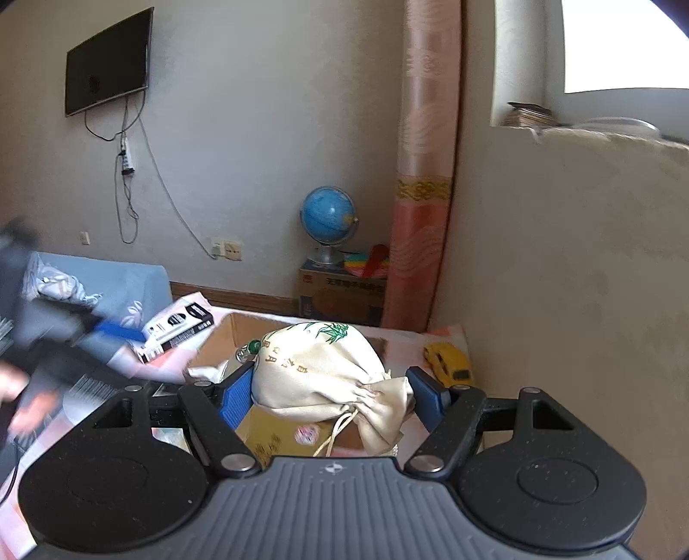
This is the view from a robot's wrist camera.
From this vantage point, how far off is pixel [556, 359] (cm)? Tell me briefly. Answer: Along the camera's viewing axis, pixel [556, 359] is 22.4 centimeters out.
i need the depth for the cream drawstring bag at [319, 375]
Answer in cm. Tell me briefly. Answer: The cream drawstring bag at [319, 375] appears at a camera distance of 12.4 centimeters.
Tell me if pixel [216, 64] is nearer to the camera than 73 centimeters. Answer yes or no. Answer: No.
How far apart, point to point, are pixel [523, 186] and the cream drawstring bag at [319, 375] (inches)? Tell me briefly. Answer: Between pixel [523, 186] and the cream drawstring bag at [319, 375], the distance is 13.9 inches.
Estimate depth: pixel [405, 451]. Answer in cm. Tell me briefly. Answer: From where the picture was taken, pixel [405, 451] is about 33.5 centimeters away.
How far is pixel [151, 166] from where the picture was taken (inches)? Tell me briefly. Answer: In camera coordinates, pixel [151, 166] has a depth of 50.9 inches.
